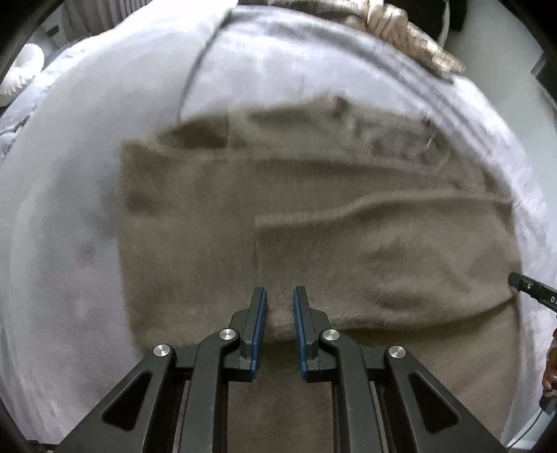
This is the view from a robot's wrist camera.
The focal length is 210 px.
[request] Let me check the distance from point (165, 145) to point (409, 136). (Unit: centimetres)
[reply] The 3D distance between point (165, 145) and point (409, 136) comes to 24.5 centimetres.
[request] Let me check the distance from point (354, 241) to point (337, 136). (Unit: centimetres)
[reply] The 3D distance between point (354, 241) and point (337, 136) comes to 9.9 centimetres.
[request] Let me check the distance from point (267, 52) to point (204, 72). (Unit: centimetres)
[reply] The 3D distance between point (267, 52) and point (204, 72) comes to 10.5 centimetres.
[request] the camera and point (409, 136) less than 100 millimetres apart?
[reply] No.
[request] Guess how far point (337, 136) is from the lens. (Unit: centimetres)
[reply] The z-distance from the camera to point (337, 136) is 17.8 centimetres.
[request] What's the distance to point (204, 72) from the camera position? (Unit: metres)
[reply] Relative to the camera, point (204, 72) sits at a depth of 0.207 metres.
